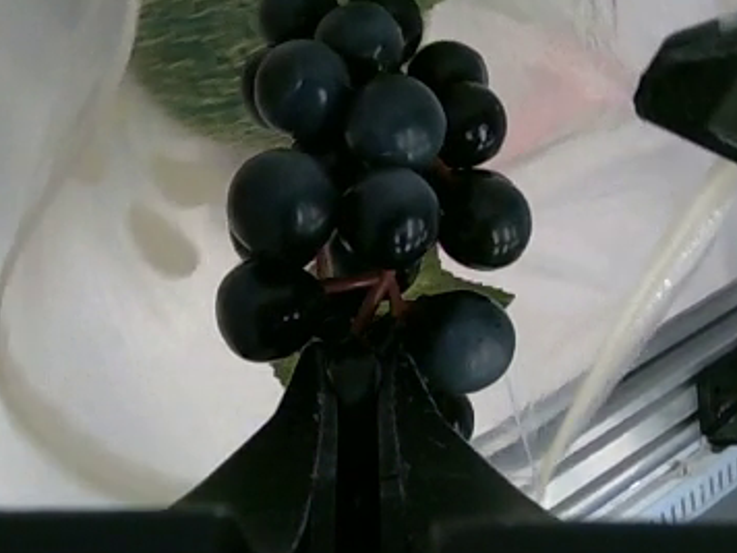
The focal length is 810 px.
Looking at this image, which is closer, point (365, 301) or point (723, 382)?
point (365, 301)

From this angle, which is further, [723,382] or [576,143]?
[723,382]

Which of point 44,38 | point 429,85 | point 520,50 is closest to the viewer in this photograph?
point 429,85

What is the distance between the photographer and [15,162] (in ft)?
1.068

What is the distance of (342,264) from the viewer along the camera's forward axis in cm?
13.8

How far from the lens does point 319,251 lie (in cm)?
13.8

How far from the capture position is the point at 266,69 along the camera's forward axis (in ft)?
0.469

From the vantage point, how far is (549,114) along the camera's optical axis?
0.452 m

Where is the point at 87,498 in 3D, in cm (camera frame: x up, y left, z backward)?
(-10.1, 12.8, -37.2)

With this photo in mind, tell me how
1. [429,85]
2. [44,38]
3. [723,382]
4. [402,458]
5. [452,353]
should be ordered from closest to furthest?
1. [402,458]
2. [452,353]
3. [429,85]
4. [44,38]
5. [723,382]

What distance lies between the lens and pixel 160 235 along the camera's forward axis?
0.362 meters

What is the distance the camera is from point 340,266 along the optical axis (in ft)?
0.453

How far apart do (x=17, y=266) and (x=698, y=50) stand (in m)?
0.287

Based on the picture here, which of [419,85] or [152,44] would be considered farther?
[152,44]

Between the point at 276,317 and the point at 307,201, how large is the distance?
0.020 meters

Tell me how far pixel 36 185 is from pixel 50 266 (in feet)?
0.114

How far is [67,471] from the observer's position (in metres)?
0.365

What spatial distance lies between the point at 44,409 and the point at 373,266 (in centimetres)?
26.7

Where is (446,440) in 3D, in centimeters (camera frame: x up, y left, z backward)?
(-2.0, -0.9, -9.7)

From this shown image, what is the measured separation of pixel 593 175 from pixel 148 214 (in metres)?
0.258

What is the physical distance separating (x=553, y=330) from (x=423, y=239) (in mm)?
377

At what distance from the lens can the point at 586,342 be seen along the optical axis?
511mm

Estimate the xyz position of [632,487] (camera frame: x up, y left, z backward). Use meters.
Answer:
(-0.150, -0.187, -0.572)
